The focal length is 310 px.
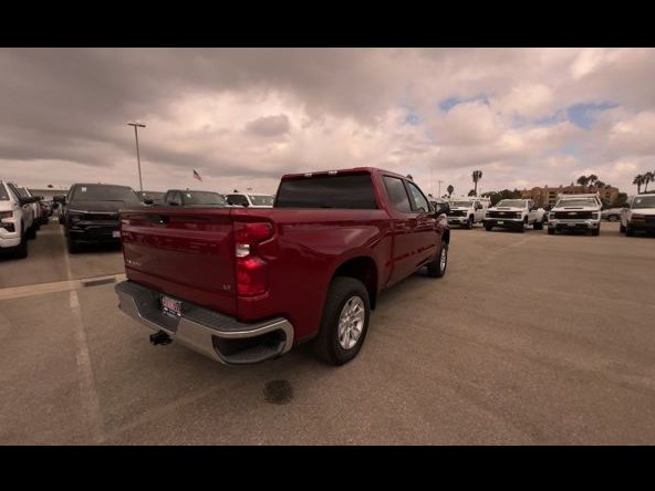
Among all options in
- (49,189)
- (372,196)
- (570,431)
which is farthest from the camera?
(49,189)

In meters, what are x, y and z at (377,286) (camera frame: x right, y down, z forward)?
(0.58, 0.48, 3.50)

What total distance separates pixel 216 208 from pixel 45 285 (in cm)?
550

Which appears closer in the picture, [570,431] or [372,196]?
[570,431]

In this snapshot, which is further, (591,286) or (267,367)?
(591,286)

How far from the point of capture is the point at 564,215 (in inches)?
592

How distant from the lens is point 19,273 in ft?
20.8

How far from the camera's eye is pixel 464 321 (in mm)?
4012

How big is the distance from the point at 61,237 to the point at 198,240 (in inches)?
529

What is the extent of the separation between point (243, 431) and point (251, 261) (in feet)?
3.86

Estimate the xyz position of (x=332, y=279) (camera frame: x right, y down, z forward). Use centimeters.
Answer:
(5, 32, 290)

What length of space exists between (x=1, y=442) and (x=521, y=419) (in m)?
3.49

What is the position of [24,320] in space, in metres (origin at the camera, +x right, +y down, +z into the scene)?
(-3.94, 0.97, 4.08)

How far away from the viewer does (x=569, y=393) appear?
2.44 metres

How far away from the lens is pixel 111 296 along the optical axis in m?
5.05

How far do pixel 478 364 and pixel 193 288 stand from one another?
2.68m

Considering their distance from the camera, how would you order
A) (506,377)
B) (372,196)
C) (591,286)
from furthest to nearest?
1. (591,286)
2. (372,196)
3. (506,377)

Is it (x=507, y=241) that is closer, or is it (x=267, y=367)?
(x=267, y=367)

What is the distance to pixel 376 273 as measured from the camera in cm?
345

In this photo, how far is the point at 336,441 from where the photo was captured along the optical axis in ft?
6.56

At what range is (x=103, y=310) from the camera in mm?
4487

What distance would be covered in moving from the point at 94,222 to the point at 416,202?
7.98 metres

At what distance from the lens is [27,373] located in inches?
112
